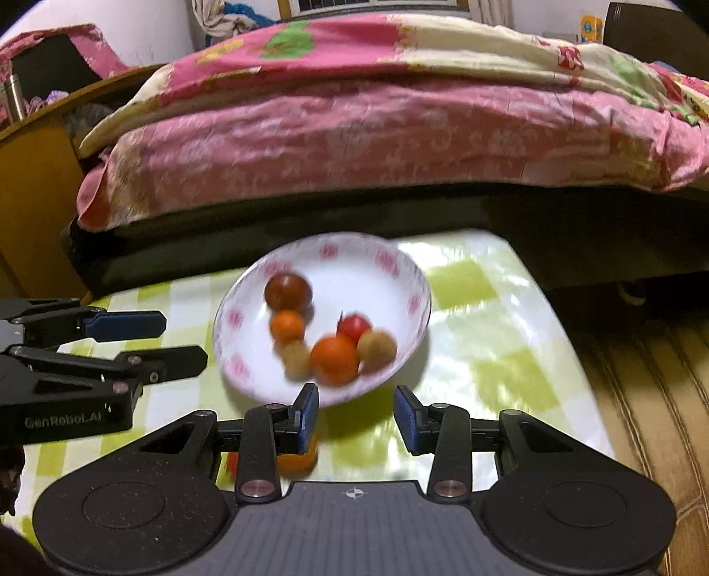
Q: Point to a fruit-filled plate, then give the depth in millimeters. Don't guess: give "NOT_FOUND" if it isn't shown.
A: (416, 283), 261 mm
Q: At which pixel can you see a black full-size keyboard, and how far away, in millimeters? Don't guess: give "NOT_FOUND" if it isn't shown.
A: NOT_FOUND
